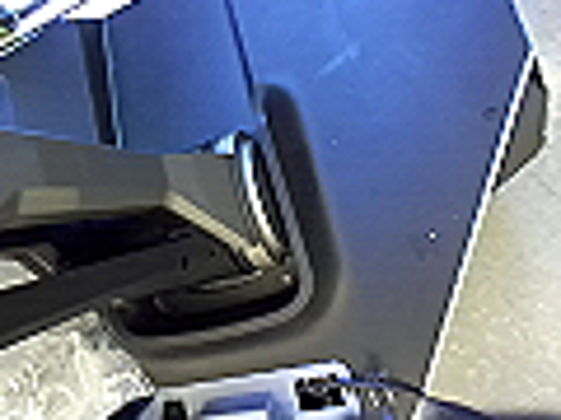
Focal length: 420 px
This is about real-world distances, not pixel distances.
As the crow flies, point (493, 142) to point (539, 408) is 46cm.
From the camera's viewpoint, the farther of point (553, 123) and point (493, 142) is point (553, 123).
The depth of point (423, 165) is 42cm.
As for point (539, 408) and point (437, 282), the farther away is point (539, 408).
